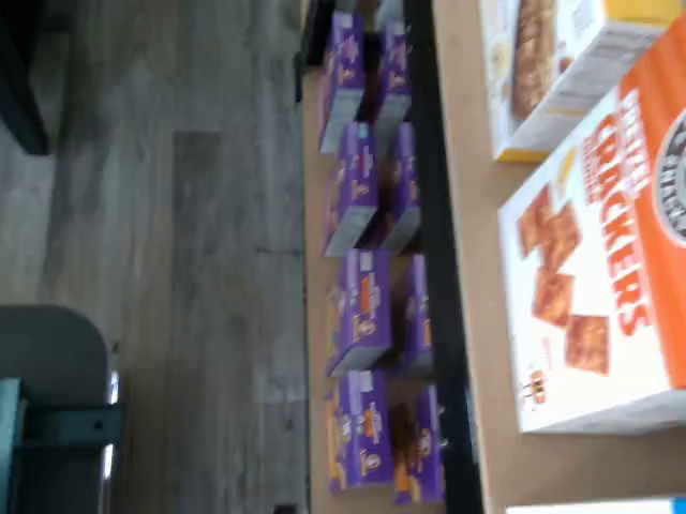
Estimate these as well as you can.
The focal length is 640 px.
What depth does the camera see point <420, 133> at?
Approximately 18.9 in.
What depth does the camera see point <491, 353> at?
Approximately 14.9 in.
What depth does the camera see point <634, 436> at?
Approximately 14.7 in.
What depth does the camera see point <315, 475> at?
Approximately 37.4 in.
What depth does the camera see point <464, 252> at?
Approximately 15.7 in.
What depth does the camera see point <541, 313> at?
Approximately 13.6 in.
